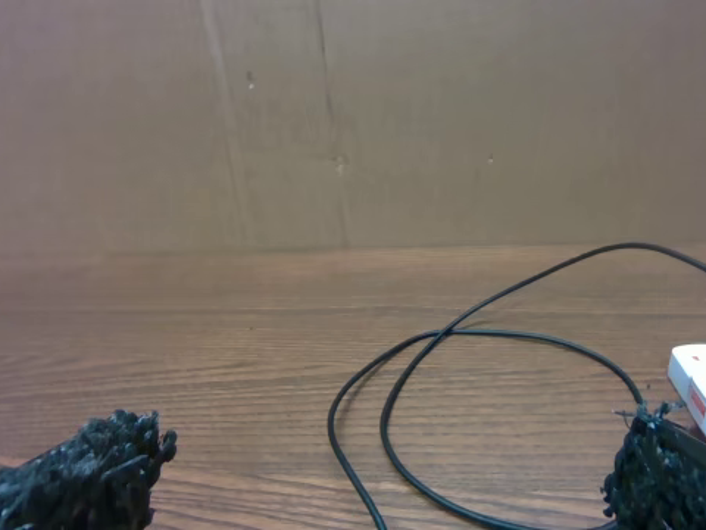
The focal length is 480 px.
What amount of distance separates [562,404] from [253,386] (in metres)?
0.252

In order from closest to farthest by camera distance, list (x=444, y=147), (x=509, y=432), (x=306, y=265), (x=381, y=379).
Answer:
(x=509, y=432)
(x=381, y=379)
(x=444, y=147)
(x=306, y=265)

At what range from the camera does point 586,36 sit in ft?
1.624

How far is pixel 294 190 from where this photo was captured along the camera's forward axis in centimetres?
65.0

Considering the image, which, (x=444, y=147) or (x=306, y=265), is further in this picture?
(x=306, y=265)

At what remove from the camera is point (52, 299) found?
636 millimetres

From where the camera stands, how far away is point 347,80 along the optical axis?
57.6 centimetres

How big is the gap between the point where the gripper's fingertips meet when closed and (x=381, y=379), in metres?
0.315

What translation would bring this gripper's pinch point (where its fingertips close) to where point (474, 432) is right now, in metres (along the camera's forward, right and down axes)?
(0.240, 0.079, 0.085)

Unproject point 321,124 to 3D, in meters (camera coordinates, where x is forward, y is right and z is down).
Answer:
(0.605, -0.038, -0.177)

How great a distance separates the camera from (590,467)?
0.293m

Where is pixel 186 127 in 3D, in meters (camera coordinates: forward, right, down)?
(0.650, -0.218, -0.182)

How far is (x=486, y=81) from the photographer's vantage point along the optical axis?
0.539 metres

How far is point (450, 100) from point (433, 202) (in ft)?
0.416

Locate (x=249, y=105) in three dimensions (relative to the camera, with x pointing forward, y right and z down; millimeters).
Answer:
(618, -130, -203)

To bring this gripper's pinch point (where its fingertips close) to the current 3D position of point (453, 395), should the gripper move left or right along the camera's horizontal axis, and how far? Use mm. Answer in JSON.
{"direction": "right", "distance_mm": 72}

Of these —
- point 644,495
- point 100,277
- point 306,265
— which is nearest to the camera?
point 644,495

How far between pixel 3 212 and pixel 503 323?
0.766 meters

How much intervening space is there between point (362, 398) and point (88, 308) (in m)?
0.392

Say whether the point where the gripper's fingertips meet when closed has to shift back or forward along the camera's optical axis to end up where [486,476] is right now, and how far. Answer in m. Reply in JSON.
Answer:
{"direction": "forward", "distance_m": 0.205}

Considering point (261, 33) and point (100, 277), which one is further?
point (100, 277)

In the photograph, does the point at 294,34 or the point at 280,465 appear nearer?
the point at 280,465

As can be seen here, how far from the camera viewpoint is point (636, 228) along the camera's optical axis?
0.563 m

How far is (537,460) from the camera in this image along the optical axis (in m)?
0.305

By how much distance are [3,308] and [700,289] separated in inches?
31.87

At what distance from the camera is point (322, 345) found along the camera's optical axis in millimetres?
459

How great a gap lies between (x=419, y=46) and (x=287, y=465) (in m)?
0.458
